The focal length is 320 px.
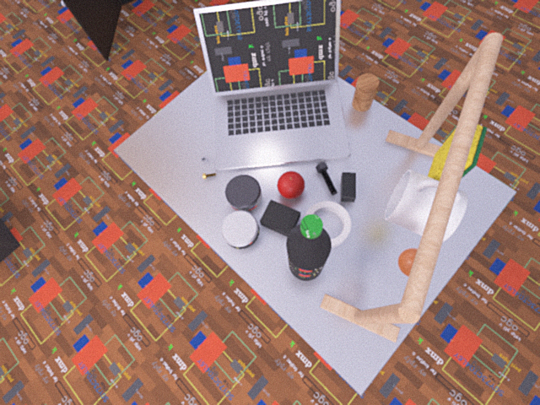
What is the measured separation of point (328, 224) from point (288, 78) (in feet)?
1.327

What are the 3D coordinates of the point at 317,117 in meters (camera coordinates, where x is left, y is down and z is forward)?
(-0.123, -0.218, 0.827)

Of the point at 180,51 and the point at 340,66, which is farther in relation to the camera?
the point at 180,51

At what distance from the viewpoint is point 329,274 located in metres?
0.700

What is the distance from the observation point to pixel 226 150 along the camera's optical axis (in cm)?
81.5

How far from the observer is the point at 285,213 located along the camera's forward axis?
0.721 metres

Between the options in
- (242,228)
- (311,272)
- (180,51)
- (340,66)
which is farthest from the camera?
(180,51)

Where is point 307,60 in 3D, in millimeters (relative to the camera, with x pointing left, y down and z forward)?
(-96, -364, 823)

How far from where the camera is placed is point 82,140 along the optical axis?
1.616 m

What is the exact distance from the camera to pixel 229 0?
6.186ft

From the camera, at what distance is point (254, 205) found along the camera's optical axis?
74.7cm

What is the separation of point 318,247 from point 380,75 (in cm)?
140.9

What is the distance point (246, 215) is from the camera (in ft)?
2.379

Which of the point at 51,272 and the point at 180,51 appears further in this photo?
the point at 180,51

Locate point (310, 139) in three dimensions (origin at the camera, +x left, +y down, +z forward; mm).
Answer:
(-101, -158, 808)

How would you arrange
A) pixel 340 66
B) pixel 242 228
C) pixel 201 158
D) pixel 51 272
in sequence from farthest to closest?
pixel 340 66 → pixel 51 272 → pixel 201 158 → pixel 242 228

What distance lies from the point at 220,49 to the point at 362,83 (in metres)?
0.360

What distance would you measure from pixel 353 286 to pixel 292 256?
9.11 inches

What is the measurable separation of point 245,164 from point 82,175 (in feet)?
3.698

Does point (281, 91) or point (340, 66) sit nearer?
point (281, 91)

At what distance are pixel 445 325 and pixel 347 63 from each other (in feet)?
4.214

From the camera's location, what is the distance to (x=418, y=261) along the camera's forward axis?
1.236 ft

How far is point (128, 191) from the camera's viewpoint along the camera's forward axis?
1.493m
